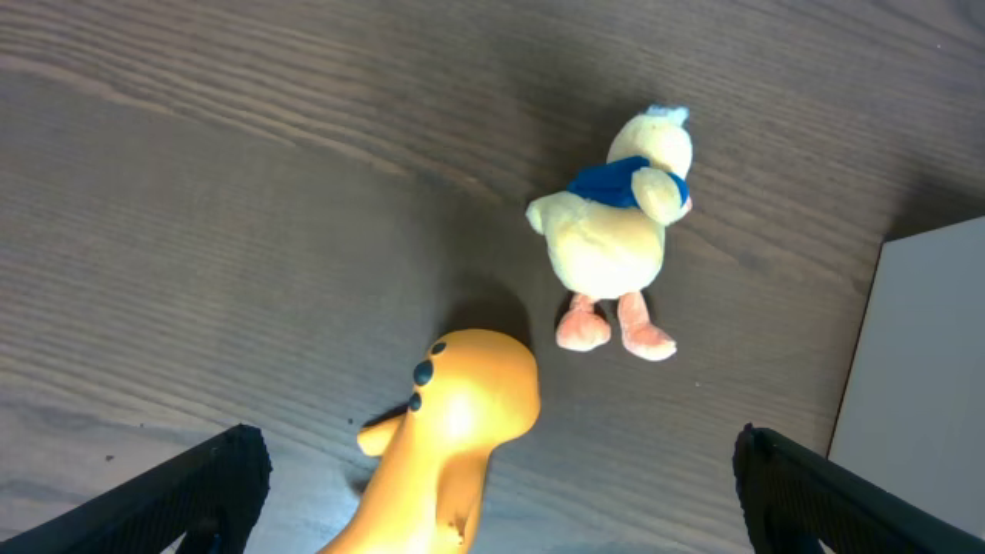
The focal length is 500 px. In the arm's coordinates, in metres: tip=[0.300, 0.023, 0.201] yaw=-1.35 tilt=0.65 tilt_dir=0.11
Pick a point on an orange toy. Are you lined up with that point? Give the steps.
Orange toy: at (473, 408)
Spot straight below the gripper: (469, 404)
Error right in the image ≈ 0.003 m
Error up in the image ≈ -0.002 m
Image right, in the arm's axes = (cos(yaw), sin(yaw)) = (cos(-1.35), sin(-1.35)) = (0.219, -0.976)
Image up, in the arm's axes = (-sin(yaw), cos(yaw)) = (0.976, 0.219)
Move = error right * image right + error up * image up = 0.003 * (0.219, -0.976) + (-0.002) * (0.976, 0.219) = (-0.001, -0.003) m
Target = tip + move = (0.300, 0.023) + (-0.001, -0.003) = (0.299, 0.020) m
Length of the move = sqrt((-0.001)^2 + (-0.003)^2) = 0.003 m
Lined up (within 0.02 m)? 0.003 < 0.02, so yes
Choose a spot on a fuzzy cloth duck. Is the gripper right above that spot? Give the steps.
Fuzzy cloth duck: at (604, 220)
Spot straight below the gripper: (469, 404)
Error right in the image ≈ 0.069 m
Error up in the image ≈ 0.093 m
Image right, in the arm's axes = (cos(yaw), sin(yaw)) = (cos(-1.35), sin(-1.35)) = (0.219, -0.976)
Image up, in the arm's axes = (-sin(yaw), cos(yaw)) = (0.976, 0.219)
Move = error right * image right + error up * image up = 0.069 * (0.219, -0.976) + 0.093 * (0.976, 0.219) = (0.106, -0.047) m
Target = tip + move = (0.300, 0.023) + (0.106, -0.047) = (0.406, -0.024) m
Length of the move = sqrt(0.106^2 + (-0.047)^2) = 0.116 m
Lined up (within 0.02 m)? 0.116 >= 0.02, so no
